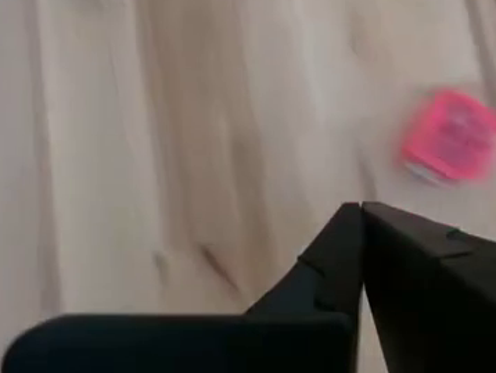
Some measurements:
**Planning a pinch grasp: is the pink charger narrower than the 6 centimetres finger gap? (yes/no)**
Yes

**Along the viewing direction, how far away is the pink charger in cm? Round it.**
23 centimetres

